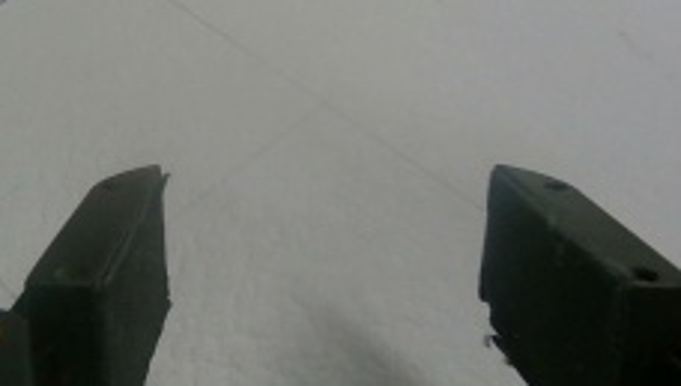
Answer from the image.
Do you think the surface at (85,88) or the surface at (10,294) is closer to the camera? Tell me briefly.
The surface at (10,294) is the nearer one.
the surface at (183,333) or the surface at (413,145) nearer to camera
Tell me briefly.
The surface at (183,333) is closer to the camera.
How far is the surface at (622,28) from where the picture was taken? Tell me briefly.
20.8 cm or so.
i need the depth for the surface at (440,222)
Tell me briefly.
The surface at (440,222) sits about 15.7 cm away.
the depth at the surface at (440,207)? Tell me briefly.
Approximately 16.0 cm.
